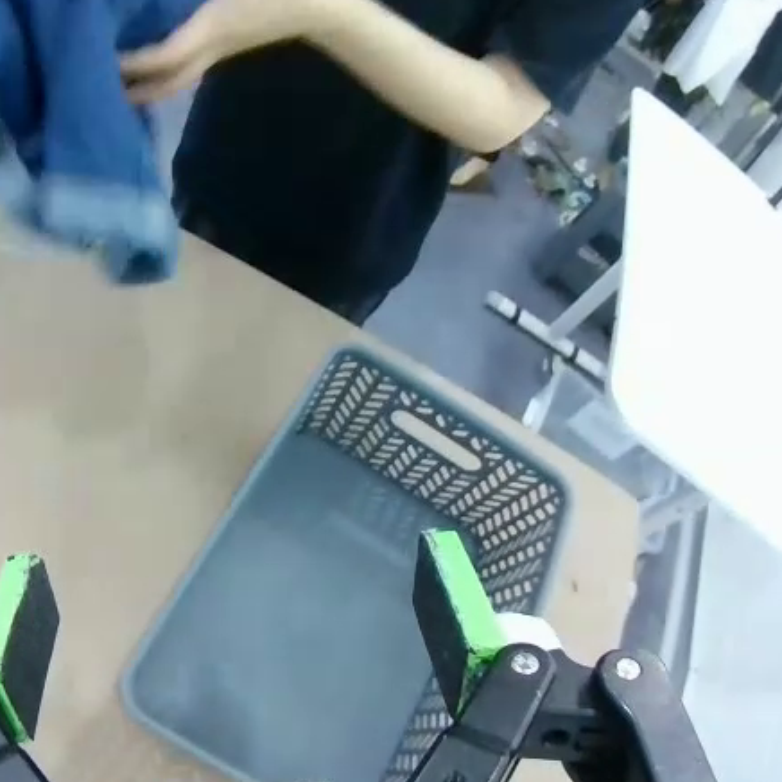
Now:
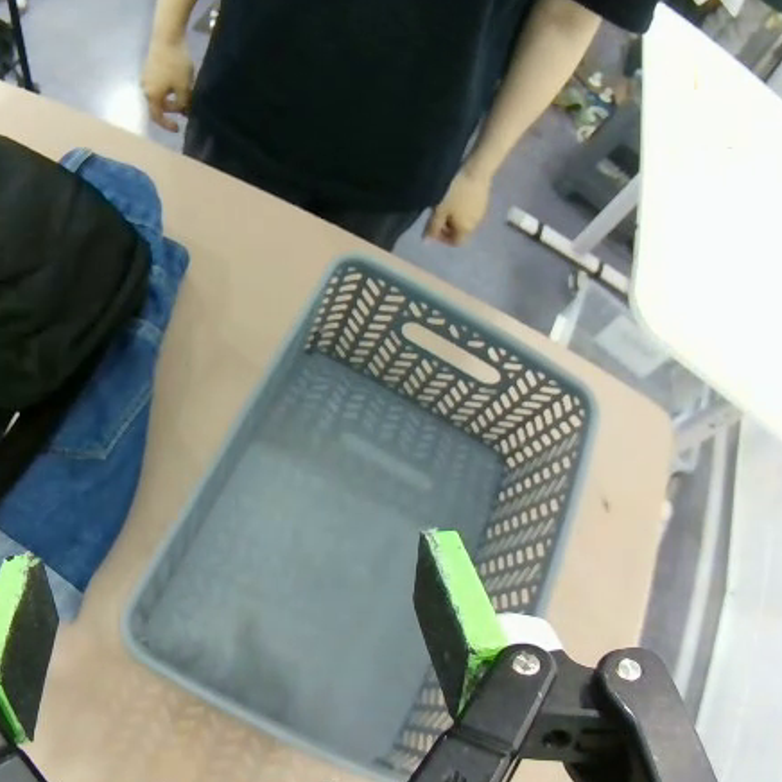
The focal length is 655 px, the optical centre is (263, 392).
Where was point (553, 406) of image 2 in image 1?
[529, 493]
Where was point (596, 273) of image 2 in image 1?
[571, 358]
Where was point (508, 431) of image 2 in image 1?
[485, 515]
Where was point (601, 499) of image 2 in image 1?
[571, 581]
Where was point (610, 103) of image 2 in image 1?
[593, 188]
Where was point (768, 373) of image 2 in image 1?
[735, 461]
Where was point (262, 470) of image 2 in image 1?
[252, 543]
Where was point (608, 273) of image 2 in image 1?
[583, 358]
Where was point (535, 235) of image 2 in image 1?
[512, 319]
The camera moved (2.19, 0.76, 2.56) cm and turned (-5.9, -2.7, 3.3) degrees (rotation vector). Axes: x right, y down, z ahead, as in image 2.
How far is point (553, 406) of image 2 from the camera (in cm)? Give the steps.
Same point in image 1: (529, 493)
Lens distortion: too large to triangulate
Estimated depth: about 46.0 cm
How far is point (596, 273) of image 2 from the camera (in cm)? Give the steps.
Same point in image 1: (571, 358)
Lens distortion: too large to triangulate
Estimated depth: about 185.5 cm
